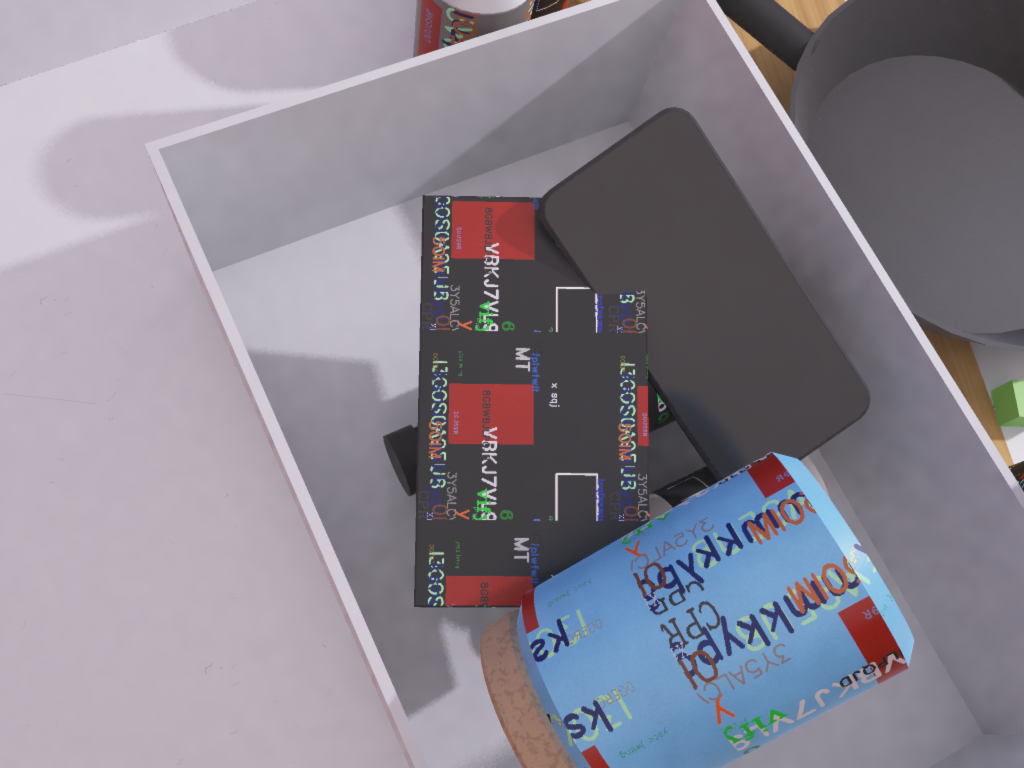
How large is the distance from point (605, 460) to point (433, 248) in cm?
10.9

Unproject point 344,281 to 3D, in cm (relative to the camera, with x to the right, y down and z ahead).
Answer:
(-8.7, -5.3, 50.2)

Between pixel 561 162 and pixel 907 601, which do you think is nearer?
pixel 907 601

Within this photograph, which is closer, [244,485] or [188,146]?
[188,146]

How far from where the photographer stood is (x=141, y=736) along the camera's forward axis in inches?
16.71

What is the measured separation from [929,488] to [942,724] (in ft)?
0.414

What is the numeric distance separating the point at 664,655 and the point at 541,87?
0.296m

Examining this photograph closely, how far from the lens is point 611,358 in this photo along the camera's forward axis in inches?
15.12

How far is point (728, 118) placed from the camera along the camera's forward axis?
1.529 ft

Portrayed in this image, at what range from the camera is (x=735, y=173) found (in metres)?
0.479

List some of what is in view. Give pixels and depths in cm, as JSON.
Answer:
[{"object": "jar", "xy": [697, 632], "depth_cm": 29.1}, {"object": "phone", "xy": [706, 296], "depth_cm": 39.0}]

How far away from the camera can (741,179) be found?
1.563 ft

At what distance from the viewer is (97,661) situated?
16.99 inches

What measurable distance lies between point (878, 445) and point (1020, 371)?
0.481ft

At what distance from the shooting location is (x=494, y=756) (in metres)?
0.439

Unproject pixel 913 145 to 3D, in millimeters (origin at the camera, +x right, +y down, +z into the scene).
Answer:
(241, -143, 580)

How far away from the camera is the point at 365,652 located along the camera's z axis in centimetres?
33.4

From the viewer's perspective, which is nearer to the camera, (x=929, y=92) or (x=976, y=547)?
(x=976, y=547)
